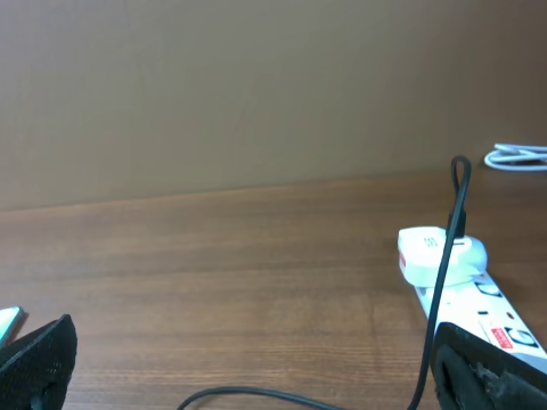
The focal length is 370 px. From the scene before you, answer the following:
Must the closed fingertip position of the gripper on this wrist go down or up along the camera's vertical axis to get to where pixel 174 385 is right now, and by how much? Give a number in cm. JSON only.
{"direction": "down", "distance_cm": 11.4}

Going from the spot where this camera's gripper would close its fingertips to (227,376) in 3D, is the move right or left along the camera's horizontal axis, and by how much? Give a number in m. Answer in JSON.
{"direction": "left", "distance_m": 0.033}

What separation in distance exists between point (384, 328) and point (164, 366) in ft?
0.643

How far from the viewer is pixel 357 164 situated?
62.3 centimetres

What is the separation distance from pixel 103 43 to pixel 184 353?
46.9 centimetres

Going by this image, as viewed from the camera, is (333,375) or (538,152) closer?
(333,375)

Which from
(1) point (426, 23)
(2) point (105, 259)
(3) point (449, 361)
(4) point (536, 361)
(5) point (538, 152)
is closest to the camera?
(3) point (449, 361)

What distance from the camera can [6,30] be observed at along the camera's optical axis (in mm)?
534

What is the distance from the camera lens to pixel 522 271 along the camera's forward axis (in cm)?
37.8

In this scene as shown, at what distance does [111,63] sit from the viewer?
55.4 centimetres

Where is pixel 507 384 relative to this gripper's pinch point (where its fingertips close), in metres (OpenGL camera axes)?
(0.048, 0.002, 0.025)

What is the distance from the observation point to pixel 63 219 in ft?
2.014

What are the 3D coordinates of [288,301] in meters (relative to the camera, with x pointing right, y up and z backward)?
(0.015, -0.097, -0.376)

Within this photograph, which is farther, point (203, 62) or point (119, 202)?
point (119, 202)

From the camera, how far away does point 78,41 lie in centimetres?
54.1

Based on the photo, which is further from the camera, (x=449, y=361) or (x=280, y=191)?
(x=280, y=191)

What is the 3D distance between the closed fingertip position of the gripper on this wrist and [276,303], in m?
0.287

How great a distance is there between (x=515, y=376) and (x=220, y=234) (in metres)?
0.458

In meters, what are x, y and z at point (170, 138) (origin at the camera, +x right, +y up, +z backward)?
(-0.173, 0.111, -0.609)

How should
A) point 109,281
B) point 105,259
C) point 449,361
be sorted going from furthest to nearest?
point 105,259, point 109,281, point 449,361

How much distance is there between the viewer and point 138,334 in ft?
1.166

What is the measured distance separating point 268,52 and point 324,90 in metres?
0.101

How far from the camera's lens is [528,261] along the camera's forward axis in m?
0.392

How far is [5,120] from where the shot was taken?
1.964 feet

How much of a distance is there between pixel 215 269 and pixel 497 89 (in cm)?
48.7

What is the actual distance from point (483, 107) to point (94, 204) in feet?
2.187

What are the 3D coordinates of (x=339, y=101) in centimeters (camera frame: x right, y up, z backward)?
(10.0, 15.9, -57.6)
